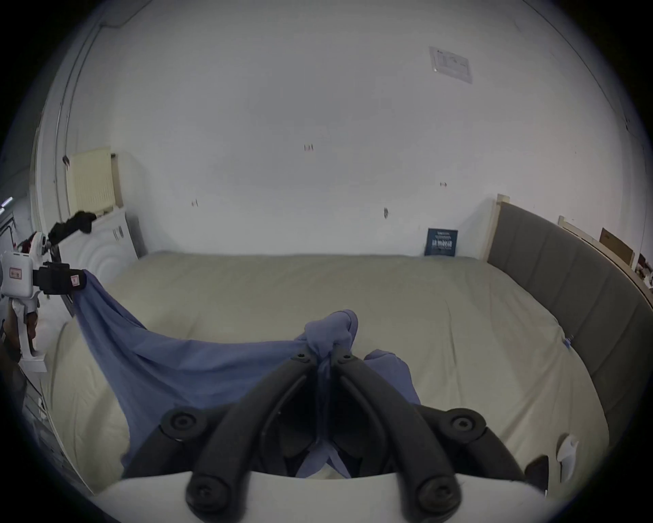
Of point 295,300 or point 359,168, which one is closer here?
point 295,300

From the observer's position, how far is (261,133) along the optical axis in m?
0.69

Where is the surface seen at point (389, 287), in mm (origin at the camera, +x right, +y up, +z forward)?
(209, -86, 613)

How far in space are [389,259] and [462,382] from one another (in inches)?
23.00

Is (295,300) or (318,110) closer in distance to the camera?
(295,300)

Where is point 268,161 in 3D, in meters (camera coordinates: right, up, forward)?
(-0.257, 0.441, 0.752)

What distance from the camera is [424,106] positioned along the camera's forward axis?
58.6cm

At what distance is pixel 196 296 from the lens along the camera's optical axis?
0.57 metres

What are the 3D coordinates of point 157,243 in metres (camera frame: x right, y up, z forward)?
(-1.148, 0.123, 0.983)

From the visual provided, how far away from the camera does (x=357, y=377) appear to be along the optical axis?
2.77 inches

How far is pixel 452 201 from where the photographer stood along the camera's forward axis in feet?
2.52

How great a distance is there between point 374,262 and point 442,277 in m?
0.29

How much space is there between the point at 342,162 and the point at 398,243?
45.2 cm

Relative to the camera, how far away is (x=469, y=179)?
70.8cm

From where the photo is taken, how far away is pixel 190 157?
0.74 meters

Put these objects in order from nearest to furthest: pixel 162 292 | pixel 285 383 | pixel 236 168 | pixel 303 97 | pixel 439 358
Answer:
1. pixel 285 383
2. pixel 439 358
3. pixel 162 292
4. pixel 303 97
5. pixel 236 168

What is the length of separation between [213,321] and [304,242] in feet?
1.83

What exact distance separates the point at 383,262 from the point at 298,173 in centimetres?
52.3

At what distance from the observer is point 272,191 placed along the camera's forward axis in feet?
2.66

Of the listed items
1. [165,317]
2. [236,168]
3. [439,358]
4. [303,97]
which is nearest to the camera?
[439,358]

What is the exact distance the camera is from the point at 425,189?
76.1cm

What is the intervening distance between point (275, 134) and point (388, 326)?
84.0 centimetres

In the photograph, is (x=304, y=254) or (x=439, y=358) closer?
(x=439, y=358)
